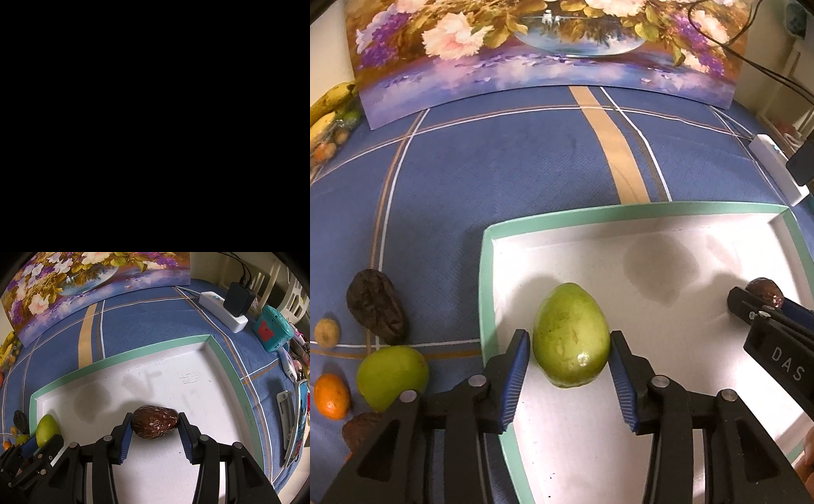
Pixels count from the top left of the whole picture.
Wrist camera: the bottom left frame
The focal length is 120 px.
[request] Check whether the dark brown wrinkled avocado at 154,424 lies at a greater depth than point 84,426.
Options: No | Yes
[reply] No
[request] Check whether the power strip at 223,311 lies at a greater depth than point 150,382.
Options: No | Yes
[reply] Yes
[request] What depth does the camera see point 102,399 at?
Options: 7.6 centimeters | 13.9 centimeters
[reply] 13.9 centimeters
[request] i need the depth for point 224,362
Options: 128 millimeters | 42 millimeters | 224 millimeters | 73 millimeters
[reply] 128 millimeters
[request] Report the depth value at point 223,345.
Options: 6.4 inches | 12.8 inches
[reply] 6.4 inches
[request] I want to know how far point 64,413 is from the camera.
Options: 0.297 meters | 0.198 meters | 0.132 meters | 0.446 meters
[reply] 0.132 meters
